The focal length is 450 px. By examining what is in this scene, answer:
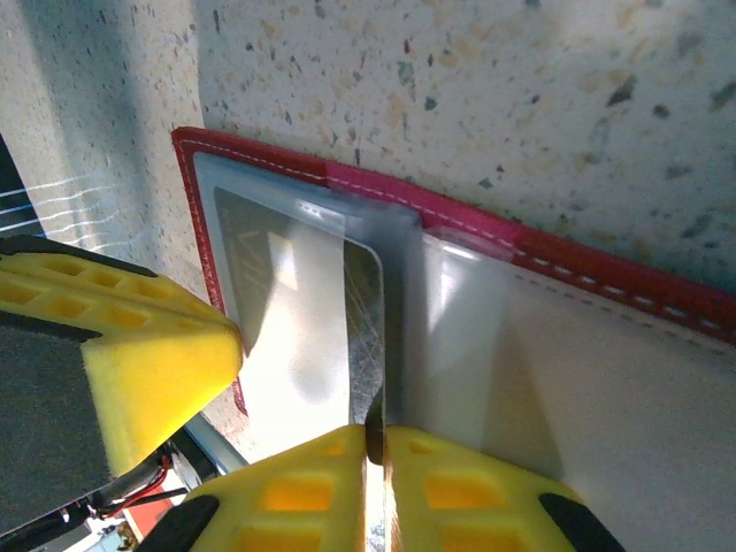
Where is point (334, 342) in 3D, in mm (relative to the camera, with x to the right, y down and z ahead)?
(-8, 13, 95)

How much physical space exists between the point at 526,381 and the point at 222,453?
0.764 feet

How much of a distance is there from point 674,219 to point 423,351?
4.2 centimetres

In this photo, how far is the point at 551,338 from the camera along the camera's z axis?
60 millimetres

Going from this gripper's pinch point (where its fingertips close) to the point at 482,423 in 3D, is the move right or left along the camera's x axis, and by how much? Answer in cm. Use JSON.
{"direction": "right", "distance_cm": 1.7}

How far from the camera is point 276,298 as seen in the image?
0.108 metres

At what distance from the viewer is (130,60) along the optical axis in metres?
0.138

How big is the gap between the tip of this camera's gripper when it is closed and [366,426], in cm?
0.5

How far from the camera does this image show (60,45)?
0.184 m

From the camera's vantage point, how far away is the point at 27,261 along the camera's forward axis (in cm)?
11.8

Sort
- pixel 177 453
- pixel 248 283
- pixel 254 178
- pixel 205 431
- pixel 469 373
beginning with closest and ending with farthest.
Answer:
pixel 469 373, pixel 254 178, pixel 248 283, pixel 205 431, pixel 177 453

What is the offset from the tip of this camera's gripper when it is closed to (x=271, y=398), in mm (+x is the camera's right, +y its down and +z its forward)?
(-31, 1, 42)

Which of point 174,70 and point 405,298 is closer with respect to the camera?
point 405,298

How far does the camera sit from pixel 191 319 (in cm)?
11.8

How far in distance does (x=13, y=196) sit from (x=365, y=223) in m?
0.592

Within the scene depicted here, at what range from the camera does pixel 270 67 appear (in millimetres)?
89

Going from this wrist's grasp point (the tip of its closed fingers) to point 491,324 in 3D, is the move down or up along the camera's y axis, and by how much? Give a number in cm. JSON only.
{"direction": "up", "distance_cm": 2.8}

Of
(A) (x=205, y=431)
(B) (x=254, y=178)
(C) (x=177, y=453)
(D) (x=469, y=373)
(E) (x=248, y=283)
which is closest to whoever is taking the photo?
(D) (x=469, y=373)

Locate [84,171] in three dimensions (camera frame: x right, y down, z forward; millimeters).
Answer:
(-152, -58, 237)

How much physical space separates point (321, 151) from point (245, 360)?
0.077m

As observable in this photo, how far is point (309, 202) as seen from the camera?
3.25 inches

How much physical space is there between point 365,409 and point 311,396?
2.3 centimetres

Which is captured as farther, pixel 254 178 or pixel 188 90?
pixel 188 90

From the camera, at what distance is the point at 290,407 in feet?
0.416

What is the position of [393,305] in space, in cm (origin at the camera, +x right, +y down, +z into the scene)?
(0.4, 0.4, 7.9)

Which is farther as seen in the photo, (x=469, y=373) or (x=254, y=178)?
(x=254, y=178)

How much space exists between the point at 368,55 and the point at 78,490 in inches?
4.37
